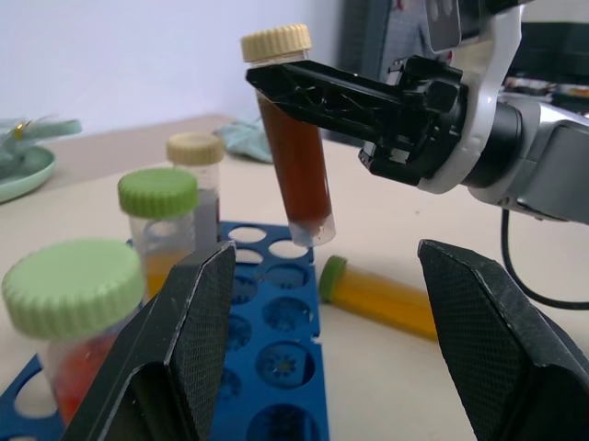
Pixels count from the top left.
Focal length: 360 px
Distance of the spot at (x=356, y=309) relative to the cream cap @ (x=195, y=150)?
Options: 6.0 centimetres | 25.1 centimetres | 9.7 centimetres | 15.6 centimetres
15.6 centimetres

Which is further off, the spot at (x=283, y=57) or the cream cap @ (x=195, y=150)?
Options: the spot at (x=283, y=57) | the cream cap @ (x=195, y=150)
the cream cap @ (x=195, y=150)

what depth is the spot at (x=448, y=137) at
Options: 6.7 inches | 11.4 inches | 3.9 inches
6.7 inches

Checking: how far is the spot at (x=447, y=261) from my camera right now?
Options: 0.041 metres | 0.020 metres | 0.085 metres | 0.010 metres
0.085 metres

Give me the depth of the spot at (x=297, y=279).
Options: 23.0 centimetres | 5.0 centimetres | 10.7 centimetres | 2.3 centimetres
23.0 centimetres

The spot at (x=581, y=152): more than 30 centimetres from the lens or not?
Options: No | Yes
No

